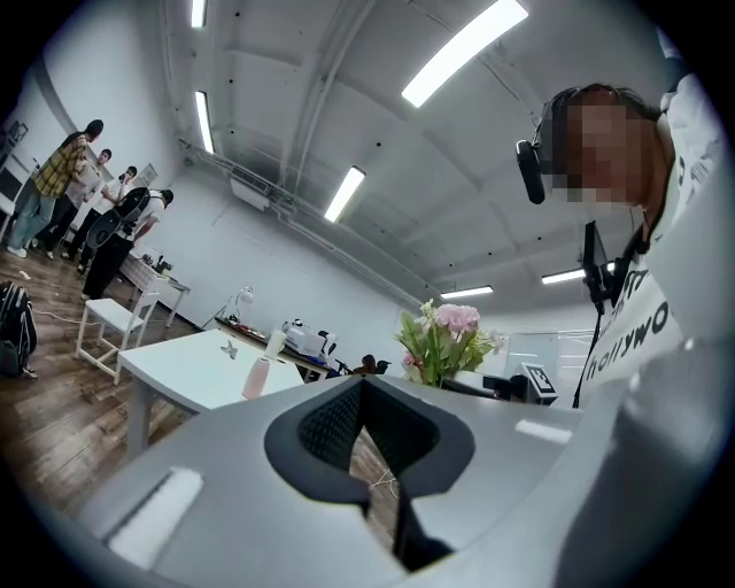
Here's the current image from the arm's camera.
[request] For this image, determine the depth of the spot at pixel (466,298). Roughly is fine.
[reply] approx. 4.7 metres
[request] How far off is the spot at pixel (521,273) from whoever took this picture? Roughly is fine.
[reply] approx. 3.2 metres
[request] Compute the depth of the spot at pixel (225,202) in camera coordinates. Roughly is fine.
[reply] approx. 3.0 metres
[request] Could you estimate how far the spot at pixel (347,229) is from the camera? Roughly is fine.
[reply] approx. 3.2 metres
[request] Could you estimate how far the spot at pixel (388,287) is from the camera? Roughly is fine.
[reply] approx. 4.4 metres
[request] Who's farther from the camera here, the spot at pixel (239,198) or the spot at pixel (230,386)?
[reply] the spot at pixel (239,198)
